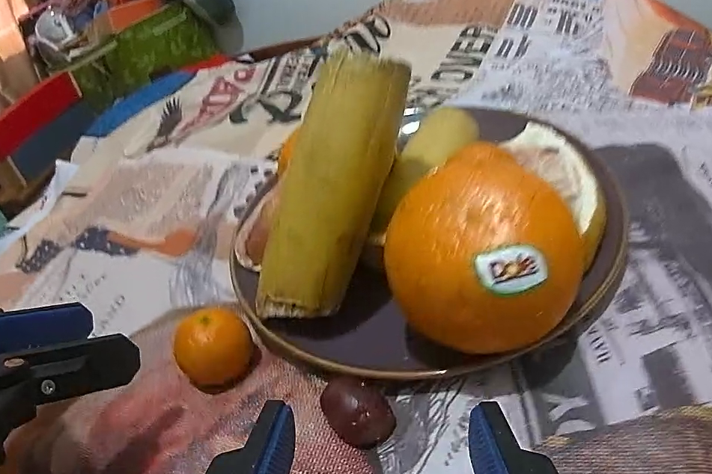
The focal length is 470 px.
hey which is further back, the plate or the large orange at (485, 247)
Use a full sentence.
Of the two, the plate and the large orange at (485, 247), the farther is the plate.
Please work out how wide the large orange at (485, 247) is. Use a full sentence.
A grasp on the large orange at (485, 247) requires a jaw opening of about 2.5 inches.
If you measured straight from the large orange at (485, 247) to the plate at (368, 342) with a ruler, what would you get? Reply in plain English.
Straight-line distance, the large orange at (485, 247) to the plate at (368, 342): 2.8 inches.
